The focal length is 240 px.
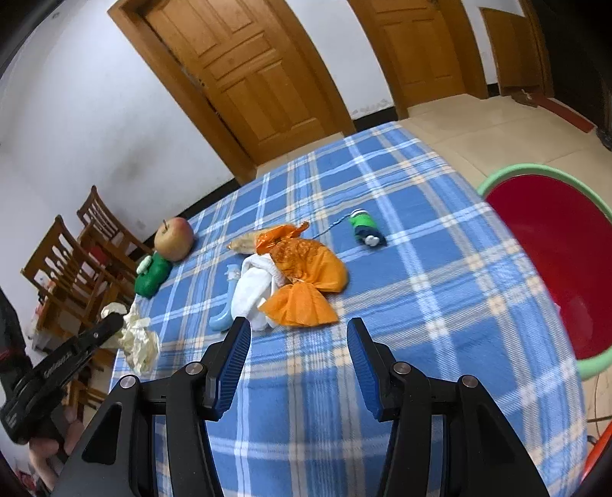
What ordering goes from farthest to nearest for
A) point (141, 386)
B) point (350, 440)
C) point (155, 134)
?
1. point (155, 134)
2. point (350, 440)
3. point (141, 386)

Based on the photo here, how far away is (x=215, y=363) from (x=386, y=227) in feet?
0.586

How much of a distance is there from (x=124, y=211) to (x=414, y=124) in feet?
8.412

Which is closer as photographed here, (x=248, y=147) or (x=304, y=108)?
(x=304, y=108)

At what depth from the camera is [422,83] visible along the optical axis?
133.6cm

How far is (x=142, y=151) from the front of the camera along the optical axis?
1403 millimetres

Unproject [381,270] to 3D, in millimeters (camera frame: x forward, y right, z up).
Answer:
(180, 64, -7)

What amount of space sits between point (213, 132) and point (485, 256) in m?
1.773

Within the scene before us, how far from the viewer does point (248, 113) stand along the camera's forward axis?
157.8cm

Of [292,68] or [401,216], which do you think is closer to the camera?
[401,216]

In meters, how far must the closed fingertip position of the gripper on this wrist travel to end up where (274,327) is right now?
0.071

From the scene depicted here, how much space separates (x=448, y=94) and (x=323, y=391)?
2342mm

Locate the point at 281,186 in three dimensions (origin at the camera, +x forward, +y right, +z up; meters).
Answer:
(0.340, -0.029, 0.112)

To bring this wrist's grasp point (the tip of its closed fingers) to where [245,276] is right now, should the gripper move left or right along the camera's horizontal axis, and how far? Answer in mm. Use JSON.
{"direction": "left", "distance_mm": 46}

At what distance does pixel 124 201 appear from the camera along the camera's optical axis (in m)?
1.689

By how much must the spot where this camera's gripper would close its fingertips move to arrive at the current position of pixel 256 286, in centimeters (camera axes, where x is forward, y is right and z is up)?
(5.2, -3.6, 1.7)

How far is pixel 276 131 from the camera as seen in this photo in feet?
5.609

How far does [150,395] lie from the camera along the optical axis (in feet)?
0.203

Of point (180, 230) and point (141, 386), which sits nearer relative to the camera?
point (141, 386)

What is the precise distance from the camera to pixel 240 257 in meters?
0.278

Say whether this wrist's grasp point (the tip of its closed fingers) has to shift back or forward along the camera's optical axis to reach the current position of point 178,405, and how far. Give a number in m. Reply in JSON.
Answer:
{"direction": "back", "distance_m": 0.074}

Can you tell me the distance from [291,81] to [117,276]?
189.9 cm

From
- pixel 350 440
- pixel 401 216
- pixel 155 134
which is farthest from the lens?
pixel 155 134

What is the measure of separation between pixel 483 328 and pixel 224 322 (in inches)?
8.21

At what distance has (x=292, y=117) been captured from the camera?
5.296 feet

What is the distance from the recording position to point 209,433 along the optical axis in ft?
0.499

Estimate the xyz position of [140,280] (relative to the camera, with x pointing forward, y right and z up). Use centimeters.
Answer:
(34.4, -28.0, -3.2)
